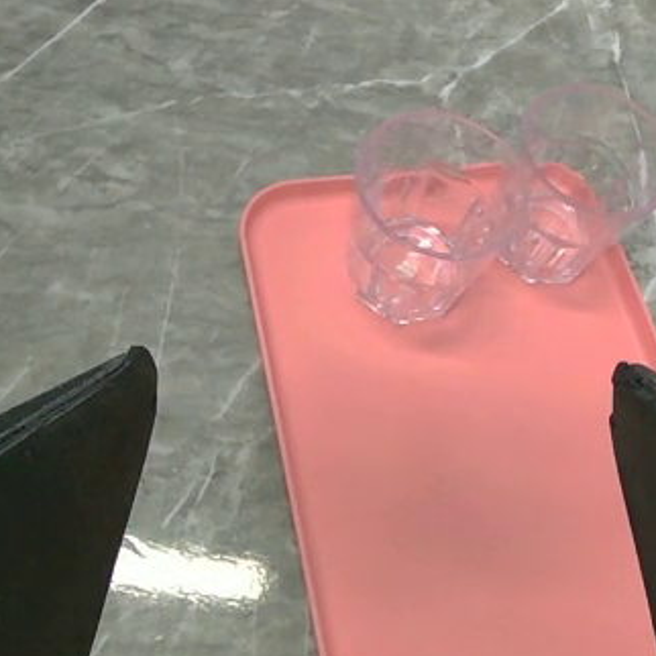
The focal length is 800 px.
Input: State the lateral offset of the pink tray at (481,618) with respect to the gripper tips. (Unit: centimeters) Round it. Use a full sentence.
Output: The left-right offset of the pink tray at (481,618) with respect to the end effector is 4 cm to the right.
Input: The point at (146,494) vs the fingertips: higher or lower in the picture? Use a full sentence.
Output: In the picture, the point at (146,494) appears lower than the fingertips.
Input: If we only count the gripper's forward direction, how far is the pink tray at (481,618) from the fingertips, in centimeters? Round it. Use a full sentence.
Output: The pink tray at (481,618) lies ahead of the gripper tips, along the gripper axis, by 3 cm.
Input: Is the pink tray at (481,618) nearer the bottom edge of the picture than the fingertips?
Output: Yes.
